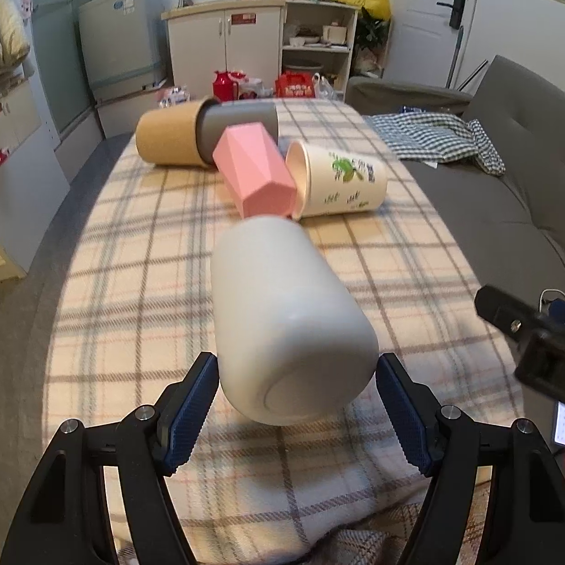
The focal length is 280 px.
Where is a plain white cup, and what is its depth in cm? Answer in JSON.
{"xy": [295, 342], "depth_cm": 9.5}
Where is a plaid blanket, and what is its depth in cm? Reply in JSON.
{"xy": [257, 494], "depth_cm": 12.8}
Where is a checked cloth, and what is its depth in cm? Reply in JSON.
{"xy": [424, 136], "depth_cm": 75.9}
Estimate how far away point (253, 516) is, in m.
0.118
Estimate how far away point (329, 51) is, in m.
1.369
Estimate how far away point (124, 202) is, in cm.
26.4
